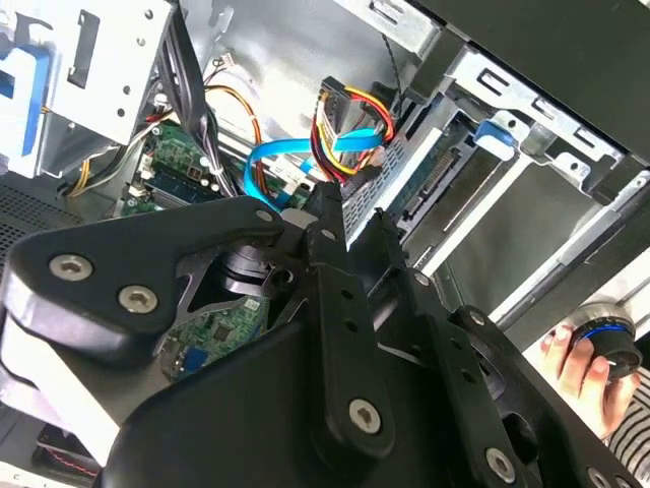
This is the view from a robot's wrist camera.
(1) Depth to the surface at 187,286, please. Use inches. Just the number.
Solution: 3.6
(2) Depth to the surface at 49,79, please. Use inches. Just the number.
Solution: 6.2
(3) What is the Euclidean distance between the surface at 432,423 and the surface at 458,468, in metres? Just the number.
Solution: 0.011
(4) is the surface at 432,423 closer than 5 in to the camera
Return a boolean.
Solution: True
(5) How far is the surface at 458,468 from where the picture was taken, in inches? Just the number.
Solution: 2.6
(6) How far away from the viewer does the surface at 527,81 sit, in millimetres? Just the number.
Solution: 145
